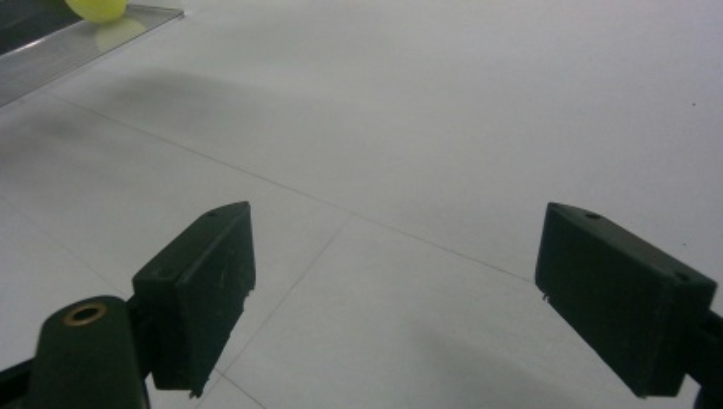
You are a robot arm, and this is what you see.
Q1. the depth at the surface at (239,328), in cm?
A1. The camera is 15.7 cm from the surface at (239,328).

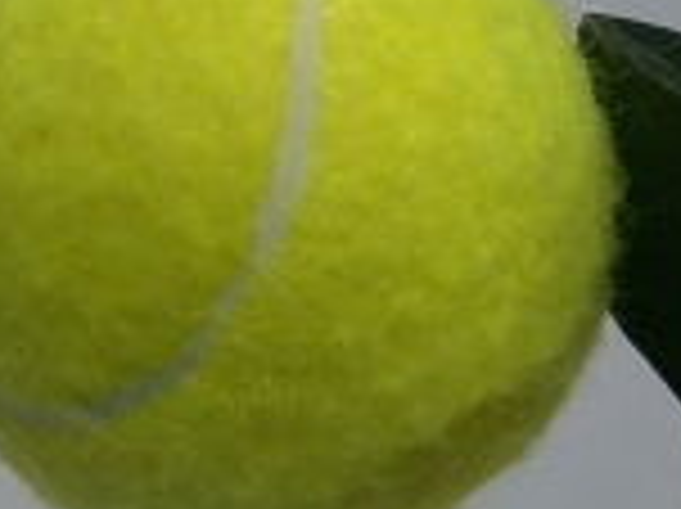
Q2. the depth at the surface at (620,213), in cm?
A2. The camera is 10.3 cm from the surface at (620,213).

